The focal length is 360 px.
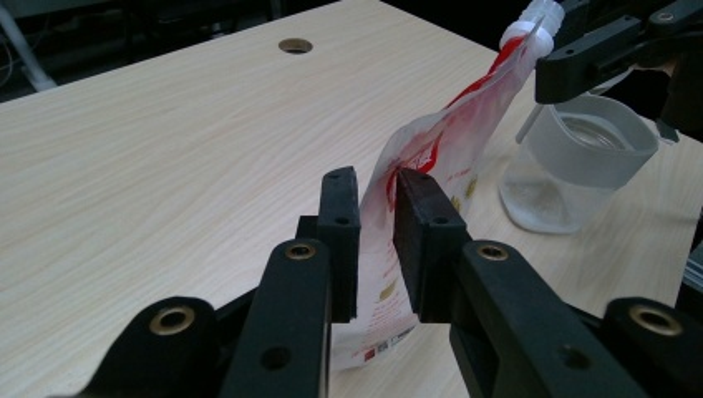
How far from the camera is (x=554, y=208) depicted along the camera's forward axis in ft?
1.02

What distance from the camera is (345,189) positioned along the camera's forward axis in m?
0.10

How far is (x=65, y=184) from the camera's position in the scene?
311 mm

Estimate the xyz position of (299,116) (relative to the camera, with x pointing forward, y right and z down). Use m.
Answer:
(0.411, -0.059, -0.094)

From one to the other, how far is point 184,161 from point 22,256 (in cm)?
14.0

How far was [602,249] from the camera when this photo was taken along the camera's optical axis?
327 mm

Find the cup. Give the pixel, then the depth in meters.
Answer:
[576, 156], 0.268 meters

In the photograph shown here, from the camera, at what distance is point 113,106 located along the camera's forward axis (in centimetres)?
38.7

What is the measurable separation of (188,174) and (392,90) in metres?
0.27

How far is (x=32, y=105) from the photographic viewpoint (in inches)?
14.80

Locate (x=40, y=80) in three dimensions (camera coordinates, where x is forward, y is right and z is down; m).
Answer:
(1.307, -1.137, -0.435)

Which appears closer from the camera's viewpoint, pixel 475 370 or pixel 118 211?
pixel 475 370

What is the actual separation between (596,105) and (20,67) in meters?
1.77

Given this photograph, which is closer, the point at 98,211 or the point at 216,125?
the point at 98,211

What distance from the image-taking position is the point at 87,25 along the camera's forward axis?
168.0 centimetres

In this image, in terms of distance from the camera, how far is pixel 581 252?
12.69 inches

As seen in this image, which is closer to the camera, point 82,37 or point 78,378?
point 78,378

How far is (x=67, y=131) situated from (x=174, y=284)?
0.722 ft
